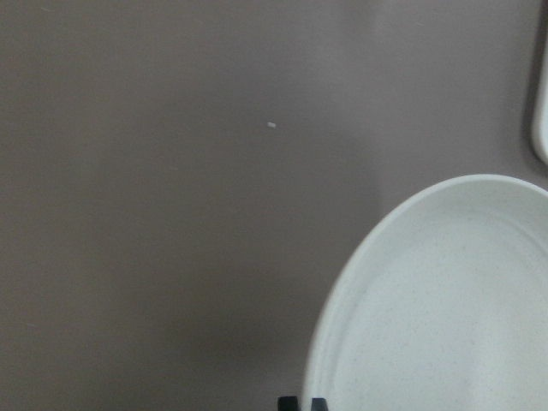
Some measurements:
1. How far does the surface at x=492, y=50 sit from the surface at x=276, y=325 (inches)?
11.9 inches
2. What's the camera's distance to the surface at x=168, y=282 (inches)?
9.7 inches
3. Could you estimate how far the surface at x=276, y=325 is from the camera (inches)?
10.8 inches
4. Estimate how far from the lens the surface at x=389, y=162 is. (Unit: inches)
12.3 inches
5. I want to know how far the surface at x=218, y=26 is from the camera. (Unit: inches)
10.5 inches
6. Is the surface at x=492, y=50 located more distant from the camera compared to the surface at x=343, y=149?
yes
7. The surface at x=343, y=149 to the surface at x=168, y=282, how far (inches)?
6.2 inches
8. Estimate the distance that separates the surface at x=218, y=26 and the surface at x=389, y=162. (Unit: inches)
6.3 inches
